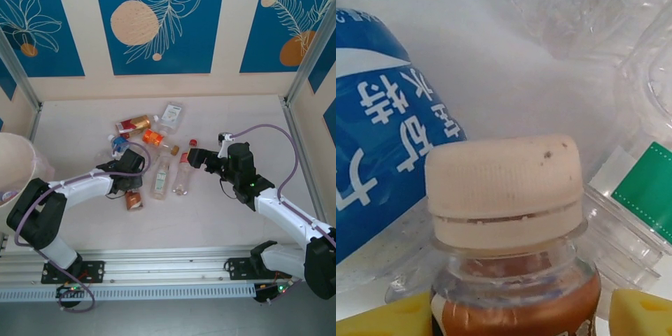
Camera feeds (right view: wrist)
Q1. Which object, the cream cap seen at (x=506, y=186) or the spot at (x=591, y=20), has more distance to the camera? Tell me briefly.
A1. Looks like the spot at (x=591, y=20).

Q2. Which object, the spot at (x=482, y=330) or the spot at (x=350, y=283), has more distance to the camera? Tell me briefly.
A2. Looks like the spot at (x=350, y=283).

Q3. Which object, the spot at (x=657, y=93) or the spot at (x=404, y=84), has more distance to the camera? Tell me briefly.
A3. Looks like the spot at (x=657, y=93).

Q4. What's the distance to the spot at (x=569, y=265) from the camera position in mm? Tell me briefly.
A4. That's 66 millimetres.

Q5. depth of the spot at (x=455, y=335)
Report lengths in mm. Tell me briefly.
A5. That's 62 millimetres.

